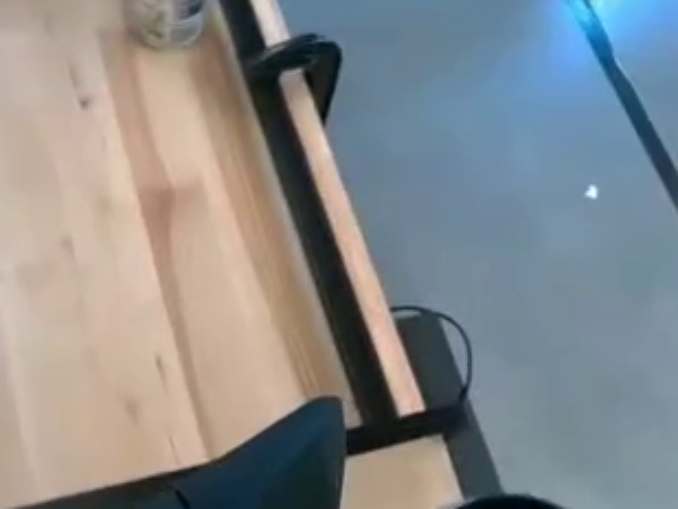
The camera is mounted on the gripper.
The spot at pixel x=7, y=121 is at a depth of 0.521 meters.
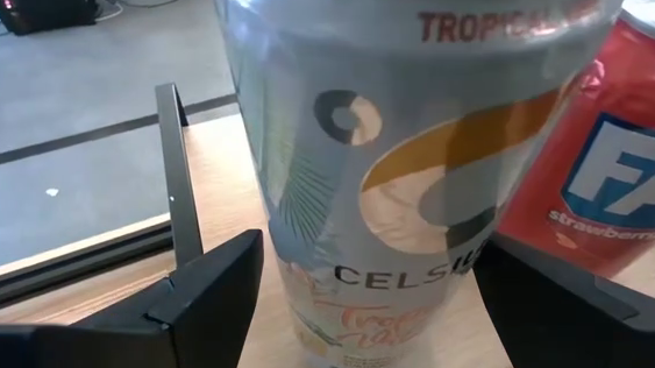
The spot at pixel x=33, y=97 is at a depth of 1.866 meters.
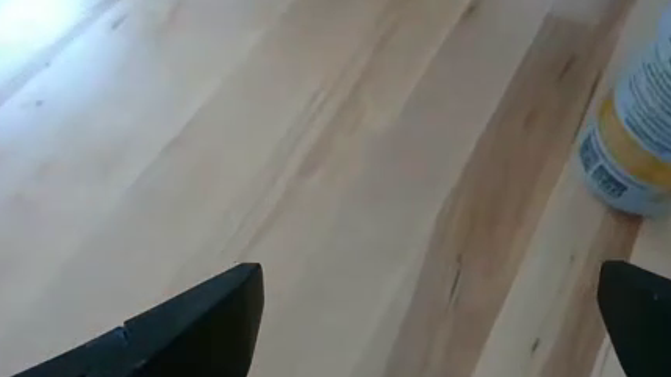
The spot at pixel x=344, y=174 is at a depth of 0.250 meters.
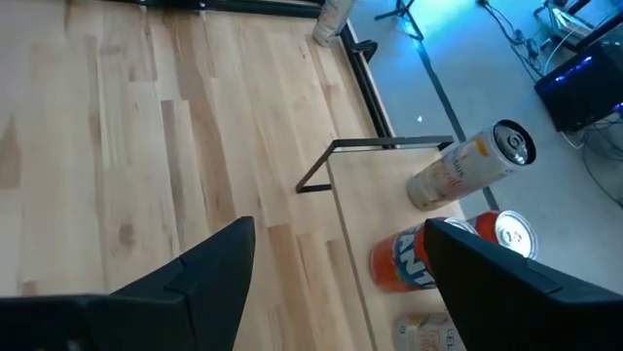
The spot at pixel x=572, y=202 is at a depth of 2.177 meters.
